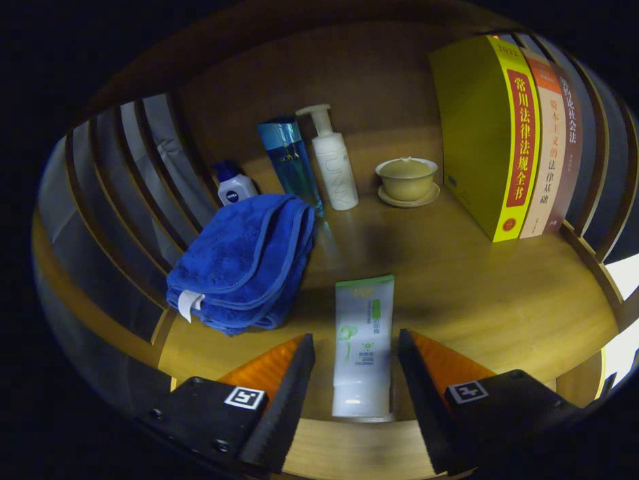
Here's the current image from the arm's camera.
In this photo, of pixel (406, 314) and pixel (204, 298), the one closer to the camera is pixel (406, 314).
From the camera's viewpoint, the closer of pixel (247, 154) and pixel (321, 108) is pixel (321, 108).
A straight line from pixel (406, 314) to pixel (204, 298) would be 18.2 centimetres long.
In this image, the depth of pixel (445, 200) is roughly 26.7 centimetres.
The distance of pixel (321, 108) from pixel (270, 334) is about 30.0 centimetres.
